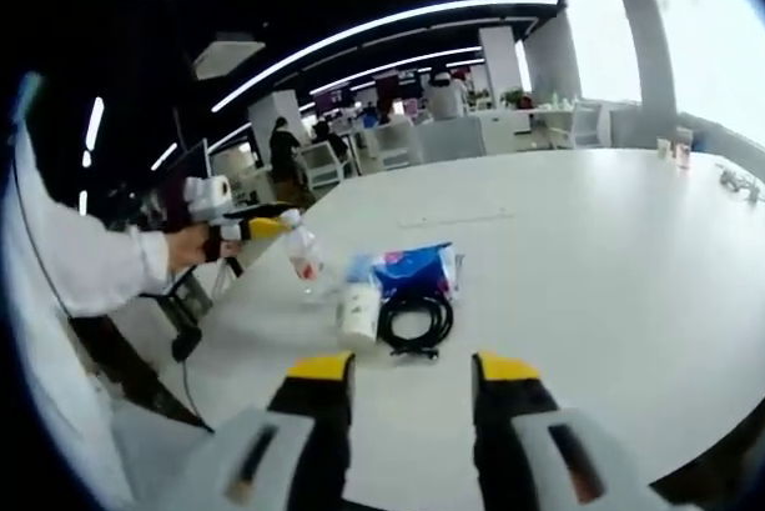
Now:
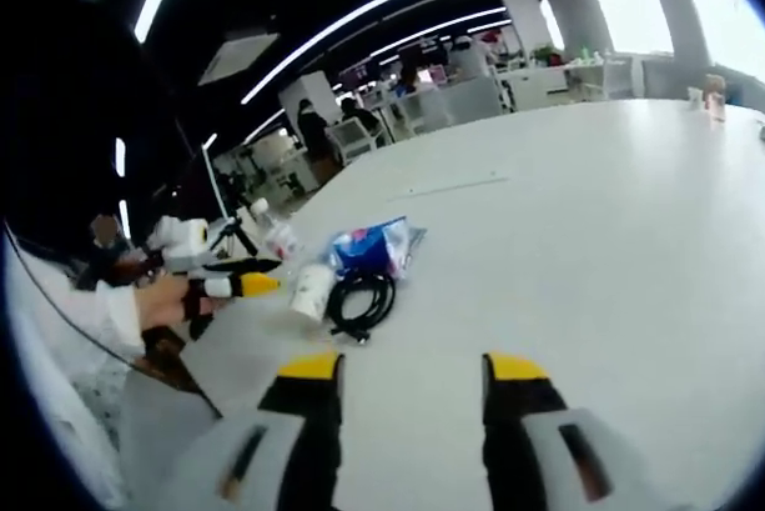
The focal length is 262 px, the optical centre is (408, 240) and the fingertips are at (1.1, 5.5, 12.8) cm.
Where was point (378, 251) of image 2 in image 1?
[431, 274]
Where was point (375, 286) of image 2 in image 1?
[429, 308]
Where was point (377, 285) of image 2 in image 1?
[430, 306]
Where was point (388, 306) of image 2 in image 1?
[447, 326]
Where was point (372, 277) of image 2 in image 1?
[421, 299]
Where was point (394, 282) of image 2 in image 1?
[449, 304]
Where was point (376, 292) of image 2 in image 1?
[433, 314]
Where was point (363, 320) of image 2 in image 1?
[426, 339]
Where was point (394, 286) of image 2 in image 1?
[450, 308]
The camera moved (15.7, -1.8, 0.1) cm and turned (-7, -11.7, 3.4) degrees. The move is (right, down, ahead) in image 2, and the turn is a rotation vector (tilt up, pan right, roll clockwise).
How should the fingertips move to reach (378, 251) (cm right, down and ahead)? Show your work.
In image 1: (431, 274)
Lens distortion: small
Without the rotation = (431, 274) rotated by (7, 11.7, -3.4) degrees = (487, 239)
Parallax in x = 487 - 378 = 109 px
Pixels from centre = 487 - 408 = 79 px
Depth = (focal length × move right - pixels from centre × move ahead) / parallax = (262 × 15.7 - 79 × 0.1) / 109 = (4113.4 - 7.9) / 109 = 4105.5 / 109 = 37.7 cm
Right of the camera = (x - centre x) × depth / focal length = (378 - 408) × 37.7 / 262 = -4.3 cm
Down from the camera = (y - centre y) × depth / focal length = (251 - 240) × 37.7 / 262 = 1.6 cm
From the fingertips = (right, down, depth) - fingertips = (-4.3, 1.6, 37.7) - (1.1, 5.5, 12.8) = (-5.4, -3.9, 24.9) cm
Is that point where the fingertips would close? no
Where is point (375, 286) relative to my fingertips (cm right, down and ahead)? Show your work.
In image 1: (429, 308)
Lens distortion: small
Without the rotation = (429, 308) rotated by (7, 11.7, -3.4) degrees = (487, 274)
Parallax in x = 487 - 375 = 112 px
Pixels from centre = 487 - 408 = 79 px
Depth = (focal length × move right - pixels from centre × move ahead) / parallax = (262 × 15.7 - 79 × 0.1) / 112 = (4113.4 - 7.9) / 112 = 4105.5 / 112 = 36.7 cm
Right of the camera ≈ -4.8 cm
Down from the camera ≈ 6.6 cm
From the fingertips = (right, down, depth) - fingertips = (-4.8, 6.6, 36.7) - (1.1, 5.5, 12.8) = (-5.9, 1.1, 23.9) cm
Is that point where the fingertips would close? no
